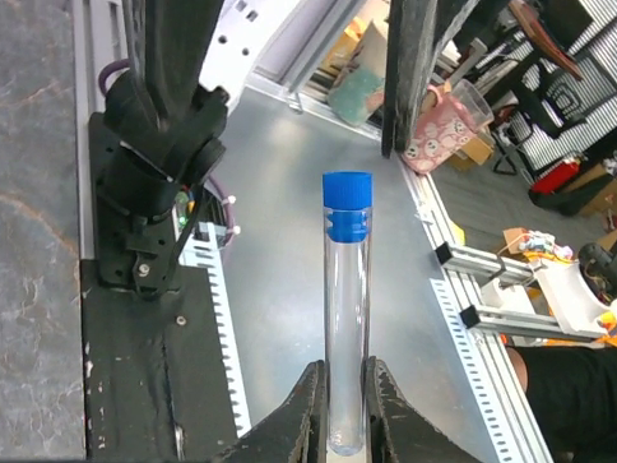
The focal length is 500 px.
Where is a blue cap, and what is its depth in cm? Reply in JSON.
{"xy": [347, 190], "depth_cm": 12.3}
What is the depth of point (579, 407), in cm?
96.0
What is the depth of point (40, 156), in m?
0.435
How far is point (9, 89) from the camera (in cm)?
45.0
